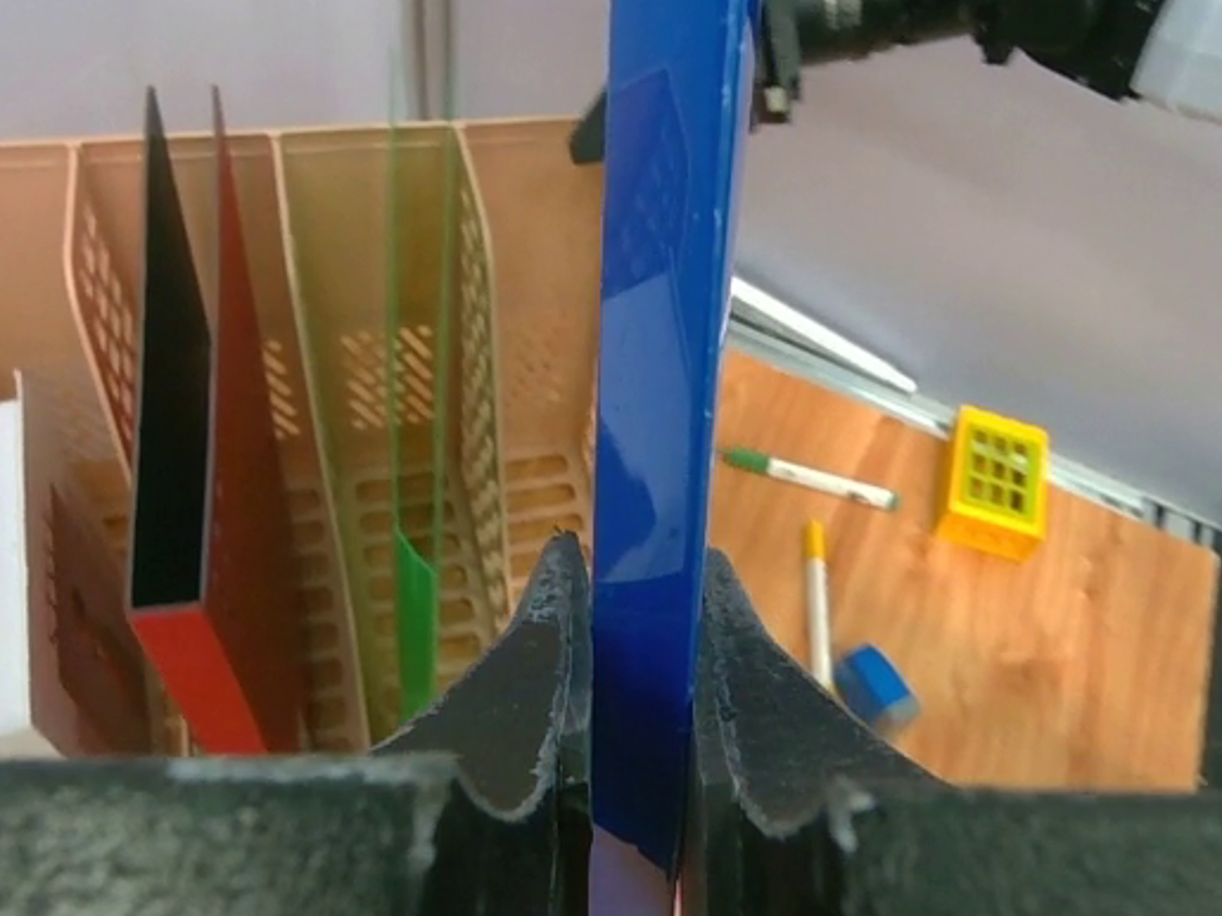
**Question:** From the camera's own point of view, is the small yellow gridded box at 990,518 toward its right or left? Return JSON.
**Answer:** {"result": "right"}

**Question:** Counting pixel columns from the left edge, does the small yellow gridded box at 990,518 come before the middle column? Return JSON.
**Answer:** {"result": "no"}

